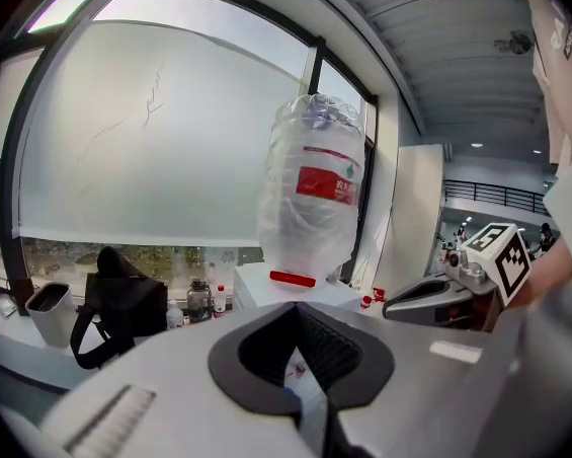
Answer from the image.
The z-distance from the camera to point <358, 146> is 299 millimeters.
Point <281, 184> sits 307 millimeters from the camera.
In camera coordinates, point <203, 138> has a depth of 677 millimeters.
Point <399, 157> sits 1173 millimeters from the camera.
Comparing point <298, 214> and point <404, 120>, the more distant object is point <404, 120>.
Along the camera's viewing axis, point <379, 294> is 1145 millimeters out.
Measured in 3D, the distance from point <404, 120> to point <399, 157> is 657 millimeters.
